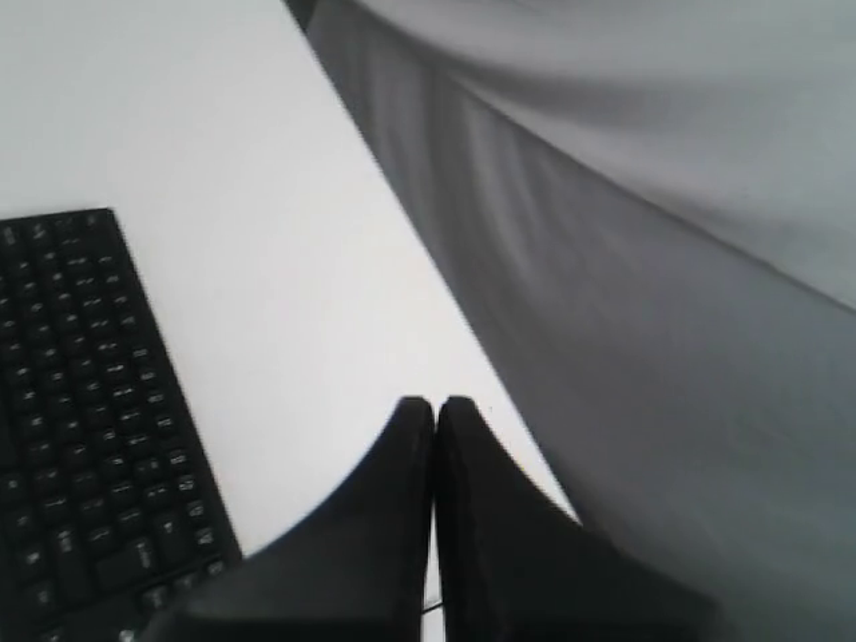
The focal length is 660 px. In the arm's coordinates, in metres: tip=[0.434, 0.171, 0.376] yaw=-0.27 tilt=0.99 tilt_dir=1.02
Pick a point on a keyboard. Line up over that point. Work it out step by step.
Keyboard: at (87, 428)
Where the gripper would land: below the picture
Error right in the picture ≈ -0.085 m
Error up in the picture ≈ 0.130 m
Picture right, in the arm's axes = (cos(yaw), sin(yaw)) = (cos(-0.27), sin(-0.27)) = (0.964, -0.267)
Picture up, in the arm's axes = (-sin(yaw), cos(yaw)) = (0.267, 0.964)
Move = error right * picture right + error up * picture up = -0.085 * (0.964, -0.267) + 0.130 * (0.267, 0.964) = (-0.047, 0.148) m
Target = tip + move = (0.434, 0.171) + (-0.047, 0.148) = (0.387, 0.319) m
Distance to move = sqrt((-0.047)^2 + 0.148^2) = 0.155 m
Lined up already (within 0.02 m)? 0.155 >= 0.02, so no
